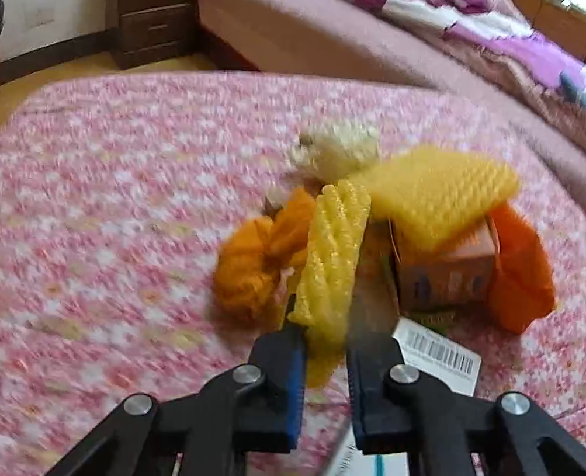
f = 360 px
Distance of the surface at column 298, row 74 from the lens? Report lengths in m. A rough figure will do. 1.10m
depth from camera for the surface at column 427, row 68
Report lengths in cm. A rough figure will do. 79cm
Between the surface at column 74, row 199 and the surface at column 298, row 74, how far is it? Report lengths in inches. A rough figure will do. 41in
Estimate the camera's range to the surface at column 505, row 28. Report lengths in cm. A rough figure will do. 130cm
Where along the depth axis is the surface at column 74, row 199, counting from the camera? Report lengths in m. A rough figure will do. 0.21m
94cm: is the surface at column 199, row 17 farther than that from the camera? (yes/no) yes
